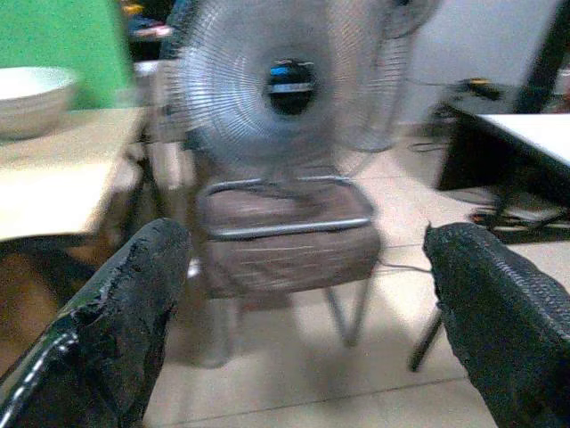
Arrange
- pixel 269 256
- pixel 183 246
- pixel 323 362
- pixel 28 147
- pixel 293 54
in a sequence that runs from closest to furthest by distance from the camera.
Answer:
pixel 183 246
pixel 28 147
pixel 293 54
pixel 269 256
pixel 323 362

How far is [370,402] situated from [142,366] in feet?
2.93

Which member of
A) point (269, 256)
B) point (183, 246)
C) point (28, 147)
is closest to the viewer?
point (183, 246)

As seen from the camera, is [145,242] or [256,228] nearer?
[145,242]

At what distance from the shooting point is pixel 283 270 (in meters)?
0.74

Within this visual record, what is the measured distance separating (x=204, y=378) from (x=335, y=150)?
0.63 metres

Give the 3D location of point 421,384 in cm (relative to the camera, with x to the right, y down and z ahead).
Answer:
(32.7, 41.8, 86.1)

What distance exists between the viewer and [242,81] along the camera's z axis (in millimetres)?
617

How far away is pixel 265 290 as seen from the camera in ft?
2.49

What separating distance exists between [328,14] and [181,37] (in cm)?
24.8

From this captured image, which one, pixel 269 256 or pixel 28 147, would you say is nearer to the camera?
pixel 28 147

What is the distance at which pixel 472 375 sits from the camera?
8.0 centimetres

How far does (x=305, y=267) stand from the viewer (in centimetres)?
74.4

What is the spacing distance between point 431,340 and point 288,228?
1.381 feet

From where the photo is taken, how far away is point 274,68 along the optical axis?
607 millimetres

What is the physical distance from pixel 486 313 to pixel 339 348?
934 millimetres

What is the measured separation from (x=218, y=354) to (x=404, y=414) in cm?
46.5

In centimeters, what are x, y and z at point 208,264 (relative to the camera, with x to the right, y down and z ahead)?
(-15.4, 10.7, 72.3)

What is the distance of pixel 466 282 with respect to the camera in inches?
3.13

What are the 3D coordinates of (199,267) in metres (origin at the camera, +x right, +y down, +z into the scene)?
(-0.178, 0.117, 0.747)

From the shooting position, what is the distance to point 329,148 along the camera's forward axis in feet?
2.26

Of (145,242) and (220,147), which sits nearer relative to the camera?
(145,242)

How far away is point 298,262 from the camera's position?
738mm
